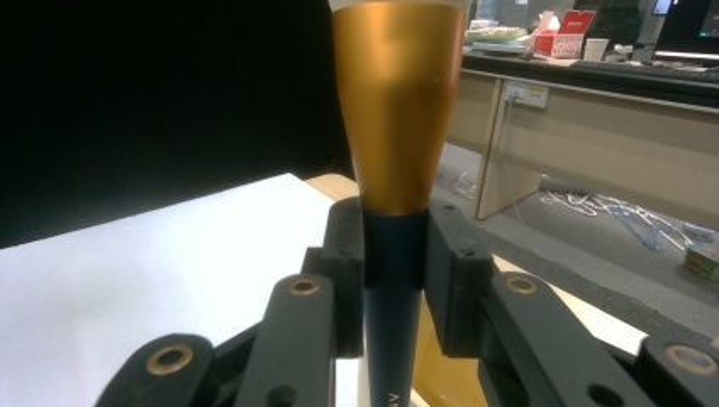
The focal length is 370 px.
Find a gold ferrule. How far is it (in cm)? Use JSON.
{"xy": [397, 38], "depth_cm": 7.1}
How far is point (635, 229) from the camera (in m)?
1.84
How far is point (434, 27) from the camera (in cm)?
7.1
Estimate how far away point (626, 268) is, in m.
1.56
